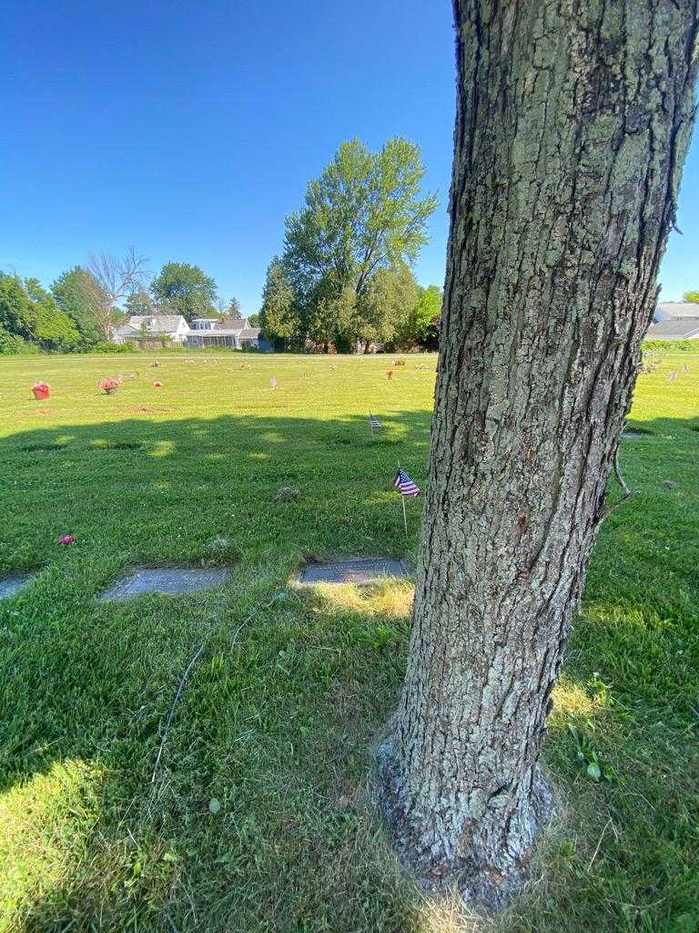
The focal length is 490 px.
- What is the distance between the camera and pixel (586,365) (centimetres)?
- 181.8 centimetres
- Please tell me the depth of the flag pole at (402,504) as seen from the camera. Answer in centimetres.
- 286.7 centimetres
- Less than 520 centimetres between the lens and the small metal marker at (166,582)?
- yes
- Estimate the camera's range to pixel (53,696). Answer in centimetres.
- 217.7 centimetres
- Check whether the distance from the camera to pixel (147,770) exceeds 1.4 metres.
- yes
